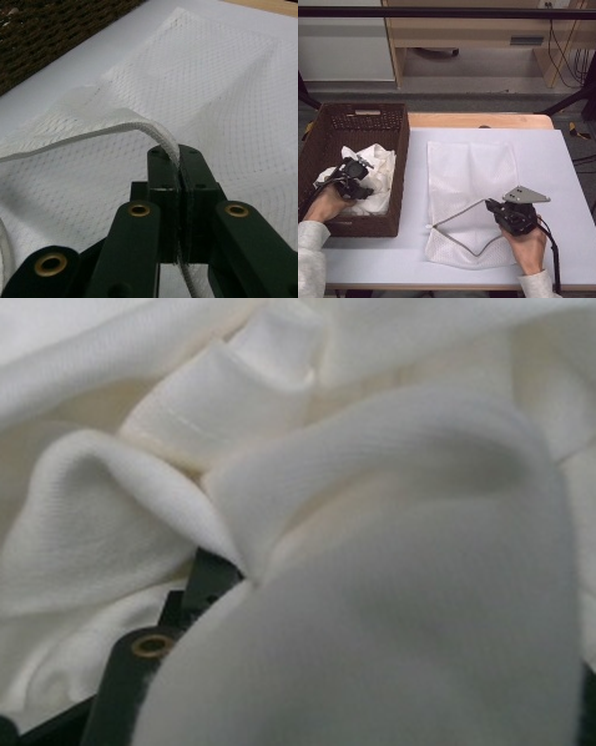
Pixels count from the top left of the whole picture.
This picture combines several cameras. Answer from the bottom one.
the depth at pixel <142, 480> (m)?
0.100 m
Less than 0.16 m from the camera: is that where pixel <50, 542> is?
yes
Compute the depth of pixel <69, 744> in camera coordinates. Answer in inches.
2.5 in
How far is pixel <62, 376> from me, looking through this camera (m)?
0.107 m
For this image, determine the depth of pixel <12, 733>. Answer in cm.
5.8 cm
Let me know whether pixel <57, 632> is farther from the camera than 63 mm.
yes
